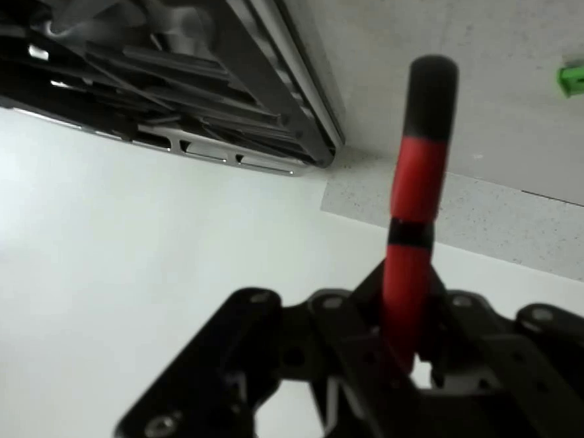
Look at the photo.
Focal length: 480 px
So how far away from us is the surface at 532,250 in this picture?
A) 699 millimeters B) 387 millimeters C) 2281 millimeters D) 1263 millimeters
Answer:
A
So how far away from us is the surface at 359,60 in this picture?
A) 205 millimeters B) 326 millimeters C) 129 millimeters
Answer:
B
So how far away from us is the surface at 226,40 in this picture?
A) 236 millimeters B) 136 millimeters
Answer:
A
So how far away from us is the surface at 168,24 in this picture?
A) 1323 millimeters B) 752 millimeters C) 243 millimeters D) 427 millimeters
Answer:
C
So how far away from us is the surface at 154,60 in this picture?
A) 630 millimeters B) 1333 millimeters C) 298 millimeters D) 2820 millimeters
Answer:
C
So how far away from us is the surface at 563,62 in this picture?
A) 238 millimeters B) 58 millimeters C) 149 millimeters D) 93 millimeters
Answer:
A
